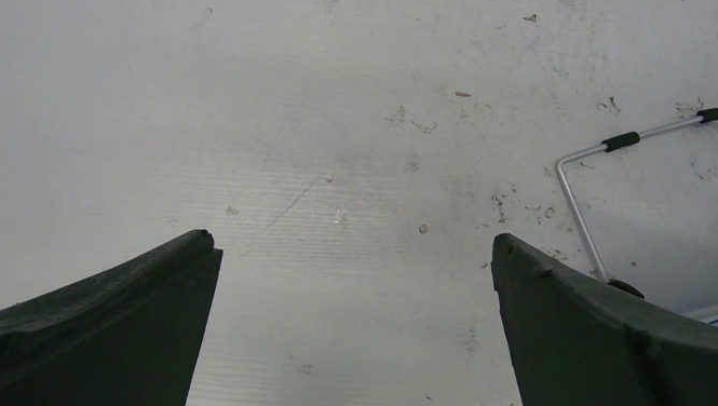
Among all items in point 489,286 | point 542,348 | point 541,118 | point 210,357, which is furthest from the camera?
point 541,118

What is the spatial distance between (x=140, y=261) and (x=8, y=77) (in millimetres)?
310

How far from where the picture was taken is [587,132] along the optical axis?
0.365 metres

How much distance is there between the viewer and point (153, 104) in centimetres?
33.6

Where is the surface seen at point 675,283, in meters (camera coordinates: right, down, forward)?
(0.244, 0.062, 0.354)

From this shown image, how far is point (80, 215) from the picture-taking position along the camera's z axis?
0.321 meters

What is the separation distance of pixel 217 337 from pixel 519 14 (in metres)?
0.339

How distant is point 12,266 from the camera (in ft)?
1.025

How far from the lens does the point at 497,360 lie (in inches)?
13.12

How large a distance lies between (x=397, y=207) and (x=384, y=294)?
0.062 m

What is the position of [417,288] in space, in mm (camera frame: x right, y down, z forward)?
(42, 61, 335)

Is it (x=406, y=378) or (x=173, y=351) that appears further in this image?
(x=406, y=378)

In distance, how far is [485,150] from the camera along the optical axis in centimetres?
35.4

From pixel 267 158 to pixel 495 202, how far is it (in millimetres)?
172

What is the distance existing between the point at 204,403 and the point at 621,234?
0.325 meters

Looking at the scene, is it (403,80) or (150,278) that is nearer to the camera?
(150,278)

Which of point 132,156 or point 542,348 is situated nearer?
point 542,348

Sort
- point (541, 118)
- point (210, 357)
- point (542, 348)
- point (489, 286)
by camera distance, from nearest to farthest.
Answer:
1. point (542, 348)
2. point (210, 357)
3. point (489, 286)
4. point (541, 118)

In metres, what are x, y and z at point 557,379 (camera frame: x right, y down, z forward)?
(0.041, 0.036, 0.096)

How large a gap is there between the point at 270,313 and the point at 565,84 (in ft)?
0.944

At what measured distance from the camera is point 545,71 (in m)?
0.369

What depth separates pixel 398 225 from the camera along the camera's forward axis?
34.0cm

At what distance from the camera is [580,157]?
0.361m
